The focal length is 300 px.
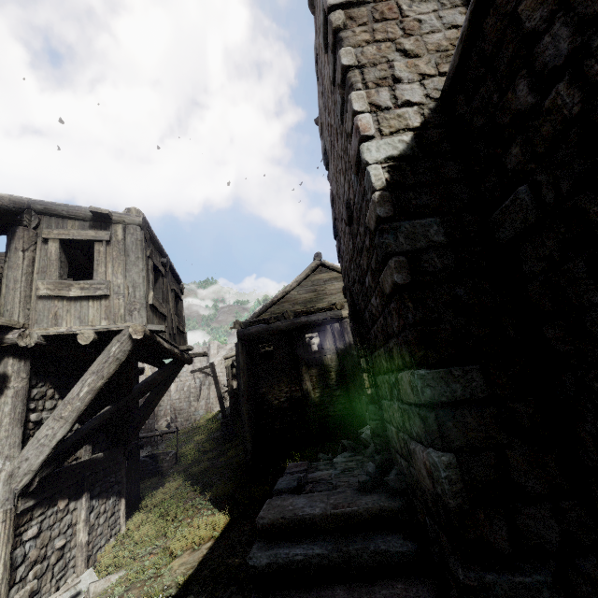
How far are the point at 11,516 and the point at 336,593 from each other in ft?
17.8

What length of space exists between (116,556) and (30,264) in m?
7.10

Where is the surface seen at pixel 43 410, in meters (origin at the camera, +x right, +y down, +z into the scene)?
(-5.35, 2.34, 6.26)

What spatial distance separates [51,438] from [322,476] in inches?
206

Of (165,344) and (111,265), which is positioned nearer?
(111,265)

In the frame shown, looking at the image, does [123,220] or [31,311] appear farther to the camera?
[123,220]

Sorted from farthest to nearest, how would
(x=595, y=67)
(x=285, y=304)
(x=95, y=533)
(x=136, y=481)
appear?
1. (x=285, y=304)
2. (x=136, y=481)
3. (x=95, y=533)
4. (x=595, y=67)

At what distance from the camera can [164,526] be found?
841cm

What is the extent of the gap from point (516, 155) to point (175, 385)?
3714cm

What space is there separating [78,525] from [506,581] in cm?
861

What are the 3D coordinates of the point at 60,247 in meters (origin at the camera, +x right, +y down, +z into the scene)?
(-5.24, -1.14, 6.56)

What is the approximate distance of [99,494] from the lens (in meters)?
7.97

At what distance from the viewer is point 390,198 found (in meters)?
3.56

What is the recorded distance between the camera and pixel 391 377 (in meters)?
4.39

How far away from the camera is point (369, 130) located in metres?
3.84

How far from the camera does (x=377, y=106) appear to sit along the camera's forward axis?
13.2 ft

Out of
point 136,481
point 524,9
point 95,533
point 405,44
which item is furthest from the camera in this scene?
point 136,481

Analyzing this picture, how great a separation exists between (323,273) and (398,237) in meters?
12.4

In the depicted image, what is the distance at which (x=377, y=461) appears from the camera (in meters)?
5.72

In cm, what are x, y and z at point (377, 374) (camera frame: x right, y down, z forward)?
(148, 141, 560)

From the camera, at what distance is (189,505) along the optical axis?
940 centimetres

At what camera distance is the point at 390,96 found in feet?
13.3

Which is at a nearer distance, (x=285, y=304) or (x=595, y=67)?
(x=595, y=67)
